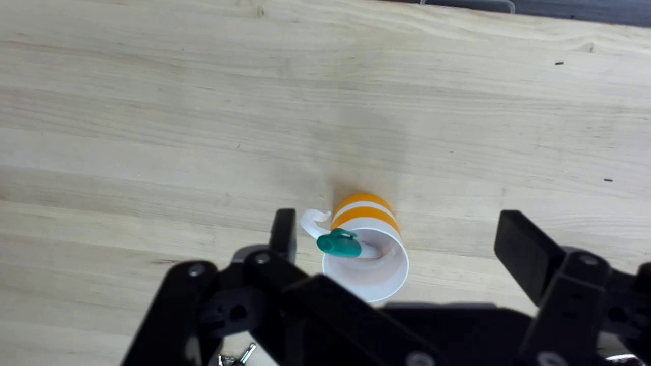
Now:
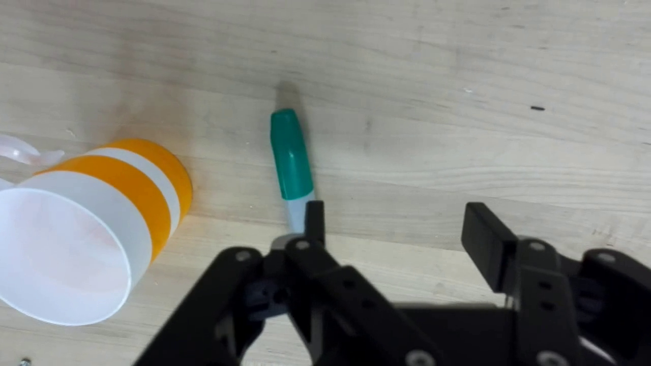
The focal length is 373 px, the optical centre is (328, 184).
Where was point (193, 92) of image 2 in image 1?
[399, 174]
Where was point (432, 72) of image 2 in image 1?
[544, 161]
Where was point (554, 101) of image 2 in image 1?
[618, 176]
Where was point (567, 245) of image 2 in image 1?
[628, 262]
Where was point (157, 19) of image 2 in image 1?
[386, 136]
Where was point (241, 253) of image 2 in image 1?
on the gripper
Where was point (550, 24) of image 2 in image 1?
[615, 135]
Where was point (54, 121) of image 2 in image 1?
[312, 192]
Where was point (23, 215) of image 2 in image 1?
hidden
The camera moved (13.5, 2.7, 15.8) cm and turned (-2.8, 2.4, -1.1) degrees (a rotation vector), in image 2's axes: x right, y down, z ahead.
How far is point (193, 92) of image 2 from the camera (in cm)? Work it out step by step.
Same point in image 1: (399, 174)
Lens distortion: small
Corrected for the turn = (399, 174) rotated by (2.8, -2.4, 1.1) degrees = (383, 157)
Disparity in x = 383 − 193 = 190 px
Pixels from centre = 383 − 328 = 55 px
Depth = (focal length × move right − pixels from centre × move ahead) ÷ disparity = (373 × 13.5 − 55 × 15.8) ÷ 190 = (5035.5 − 869) ÷ 190 = 4166.5 ÷ 190 = 21.9 cm
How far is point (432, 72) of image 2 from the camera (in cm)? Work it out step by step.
Same point in image 1: (544, 161)
Lens distortion: small
Corrected for the turn = (544, 161) rotated by (2.8, -2.4, 1.1) degrees = (525, 147)
Disparity in x = 525 − 432 = 93 px
Pixels from centre = 525 − 328 = 197 px
Depth = (focal length × move right − pixels from centre × move ahead) ÷ disparity = (373 × 13.5 − 197 × 15.8) ÷ 93 = (5035.5 − 3112.6) ÷ 93 = 1922.9 ÷ 93 = 20.7 cm
